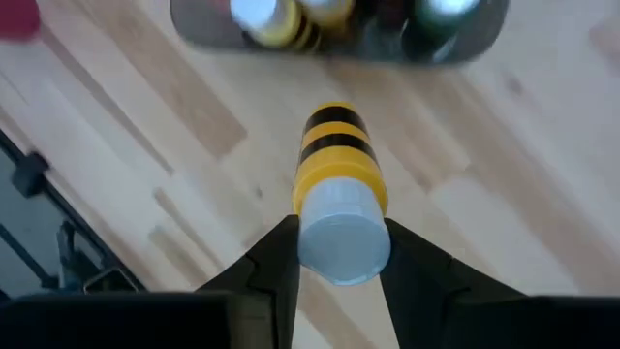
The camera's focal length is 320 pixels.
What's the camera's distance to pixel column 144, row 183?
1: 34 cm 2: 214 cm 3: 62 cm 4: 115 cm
1
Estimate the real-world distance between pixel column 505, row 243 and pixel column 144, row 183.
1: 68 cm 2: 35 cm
2
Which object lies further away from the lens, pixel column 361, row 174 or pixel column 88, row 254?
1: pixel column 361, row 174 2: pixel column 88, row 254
2
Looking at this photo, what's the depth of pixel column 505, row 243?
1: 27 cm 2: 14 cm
1
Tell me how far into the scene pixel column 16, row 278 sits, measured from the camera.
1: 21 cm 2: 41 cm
2
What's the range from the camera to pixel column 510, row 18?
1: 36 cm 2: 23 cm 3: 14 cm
2
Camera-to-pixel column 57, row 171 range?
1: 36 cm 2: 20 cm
1
